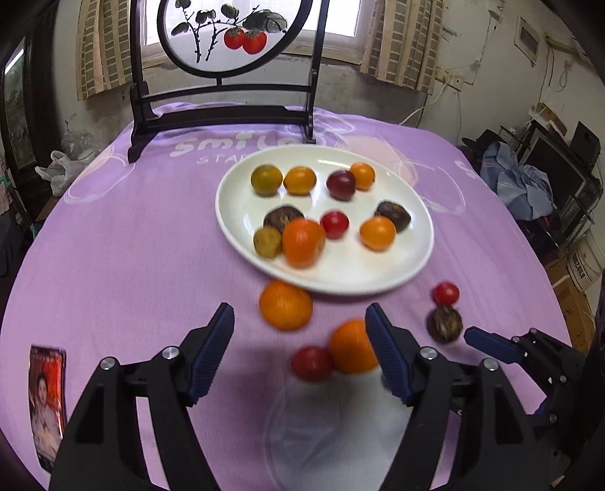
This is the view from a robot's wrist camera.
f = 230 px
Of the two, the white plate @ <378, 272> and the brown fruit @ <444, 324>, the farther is the white plate.
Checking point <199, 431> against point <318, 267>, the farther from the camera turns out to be point <318, 267>.
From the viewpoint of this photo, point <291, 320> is 0.167 meters away.
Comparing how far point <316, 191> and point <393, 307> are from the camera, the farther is point <316, 191>.
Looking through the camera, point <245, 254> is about 0.186 meters away.
